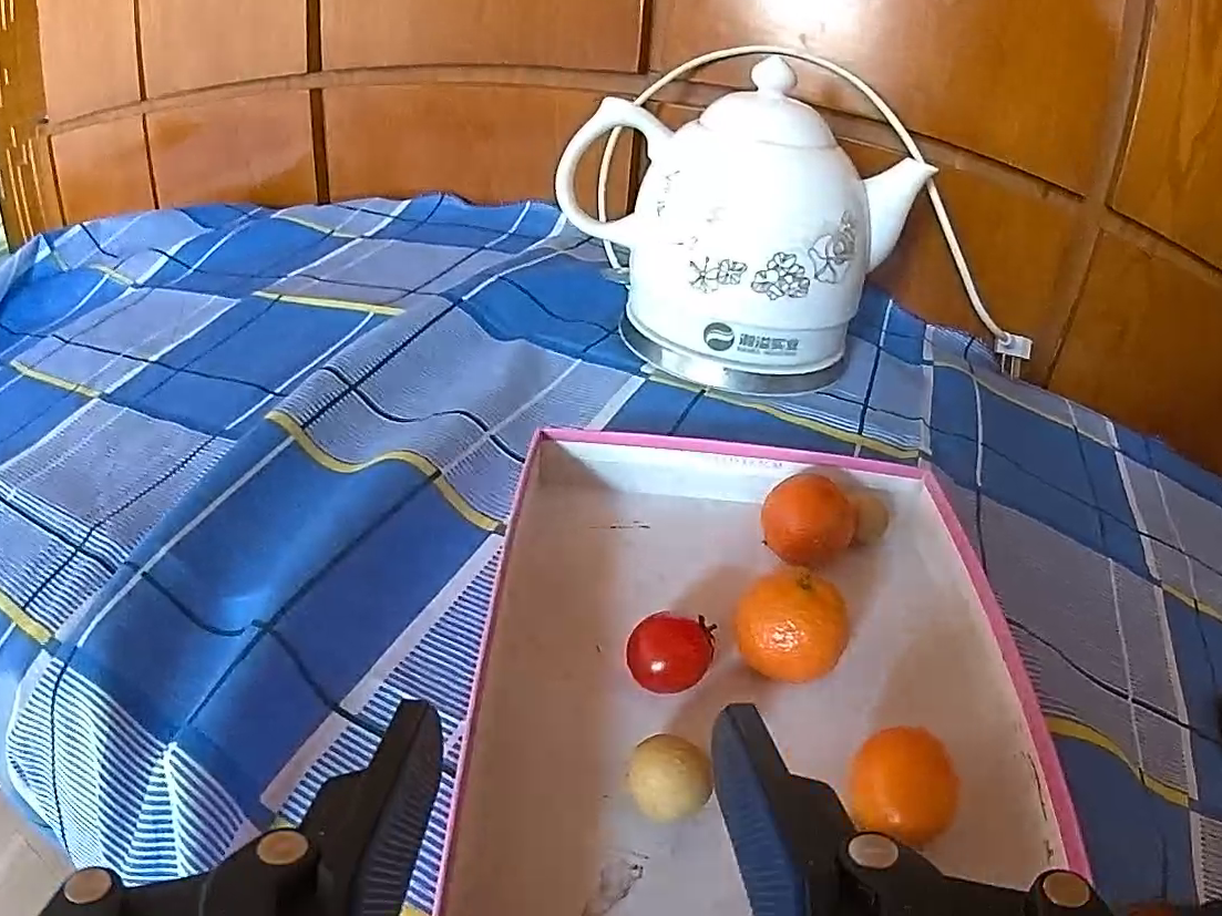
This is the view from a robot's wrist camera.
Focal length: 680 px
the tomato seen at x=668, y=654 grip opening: 2.9 centimeters.
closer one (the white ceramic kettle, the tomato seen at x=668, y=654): The tomato.
